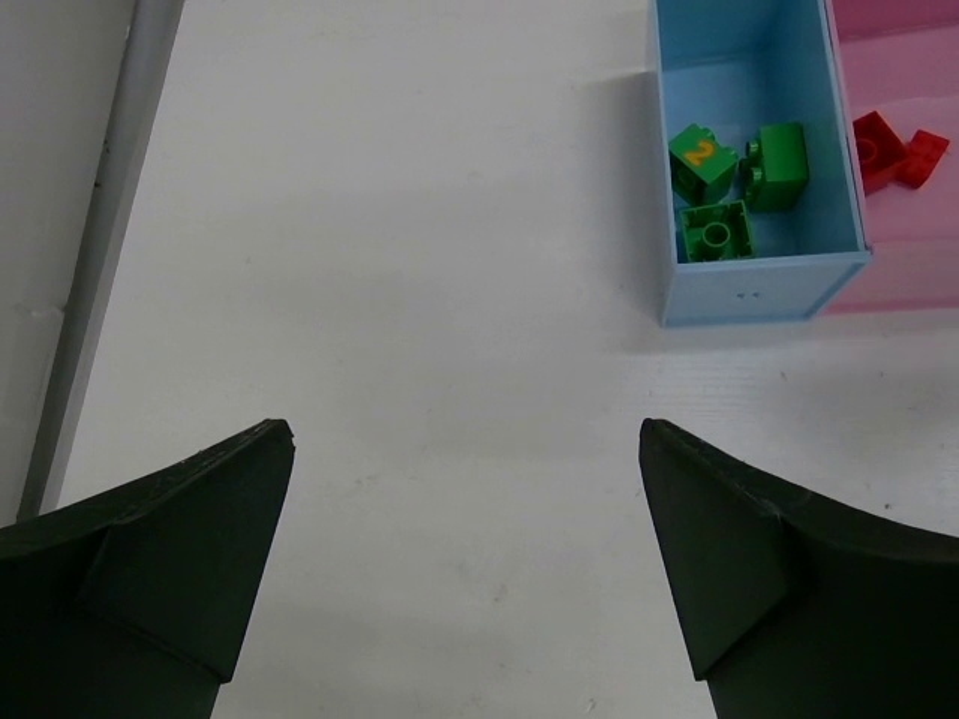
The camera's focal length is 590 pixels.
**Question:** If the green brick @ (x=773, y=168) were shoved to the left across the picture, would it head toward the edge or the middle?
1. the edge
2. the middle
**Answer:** 2

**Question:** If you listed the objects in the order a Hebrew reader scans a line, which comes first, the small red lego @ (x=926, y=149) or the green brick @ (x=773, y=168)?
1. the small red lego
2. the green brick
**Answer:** 1

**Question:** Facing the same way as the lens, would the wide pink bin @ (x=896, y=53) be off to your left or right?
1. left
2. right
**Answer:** 2

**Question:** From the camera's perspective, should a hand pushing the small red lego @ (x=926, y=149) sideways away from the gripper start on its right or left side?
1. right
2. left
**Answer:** 2

